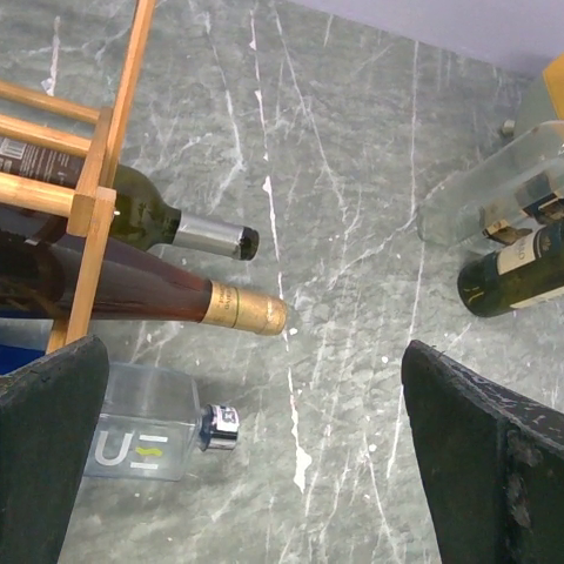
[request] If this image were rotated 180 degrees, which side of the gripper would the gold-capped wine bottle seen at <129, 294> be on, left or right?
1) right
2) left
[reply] 1
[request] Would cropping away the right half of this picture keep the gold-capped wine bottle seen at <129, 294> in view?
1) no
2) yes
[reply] 2
